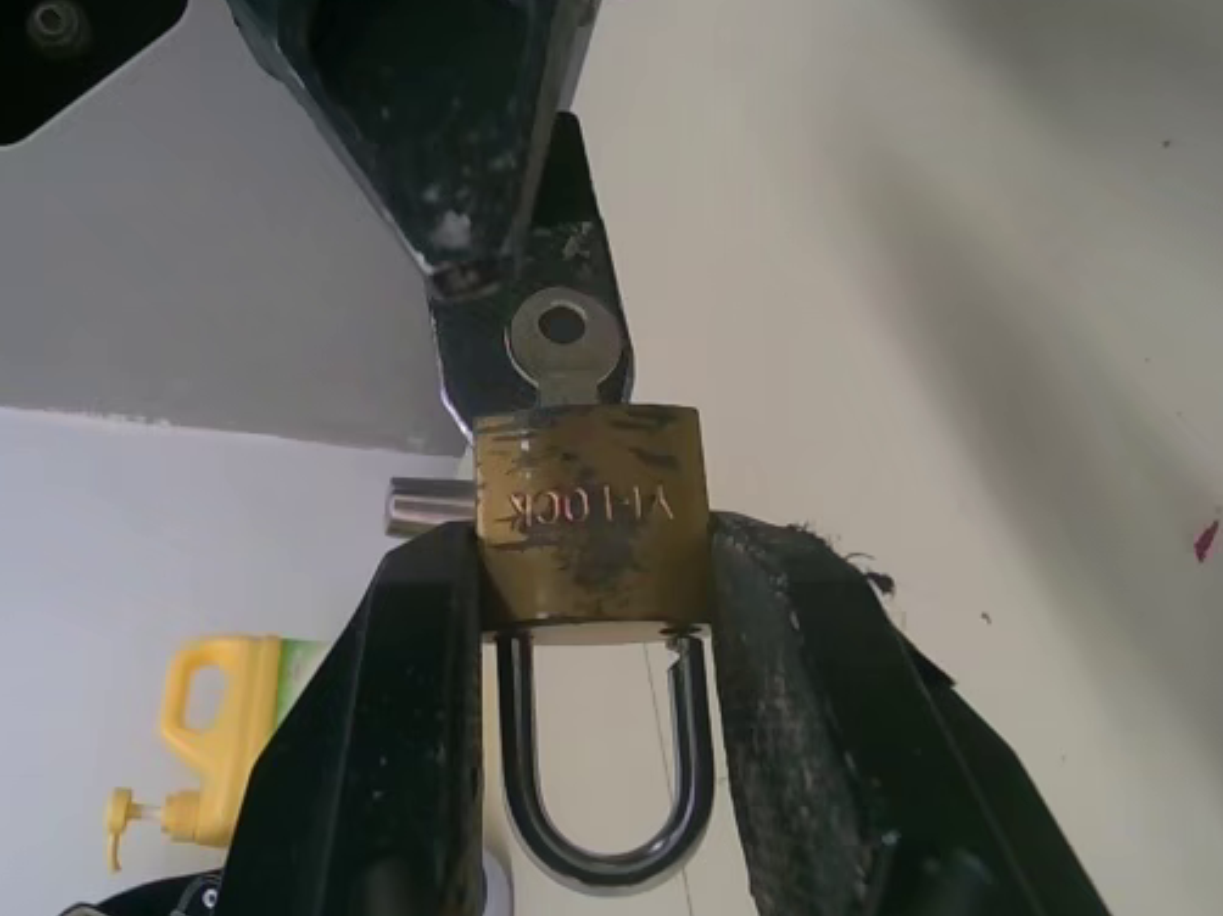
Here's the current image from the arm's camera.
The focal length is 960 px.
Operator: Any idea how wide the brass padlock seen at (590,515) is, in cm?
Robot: 2.3 centimeters
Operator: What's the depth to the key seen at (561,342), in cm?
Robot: 11.4 centimeters
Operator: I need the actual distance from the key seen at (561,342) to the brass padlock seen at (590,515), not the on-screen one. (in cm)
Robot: 2.7 centimeters
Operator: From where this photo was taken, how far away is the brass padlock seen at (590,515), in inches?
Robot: 3.8 inches
